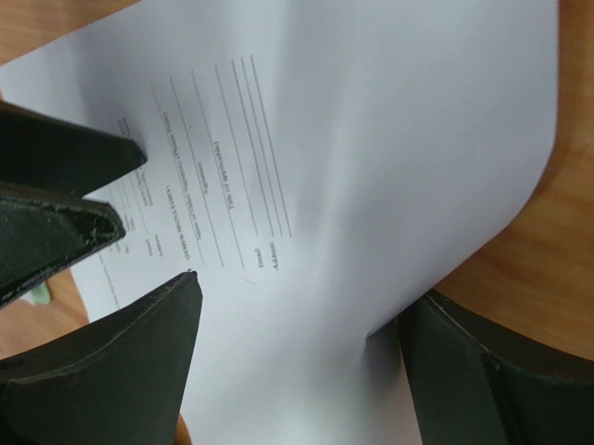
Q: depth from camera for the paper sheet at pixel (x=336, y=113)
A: about 14.1 cm
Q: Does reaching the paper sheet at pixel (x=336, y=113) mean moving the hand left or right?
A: right
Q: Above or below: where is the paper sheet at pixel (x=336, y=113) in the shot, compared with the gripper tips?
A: above
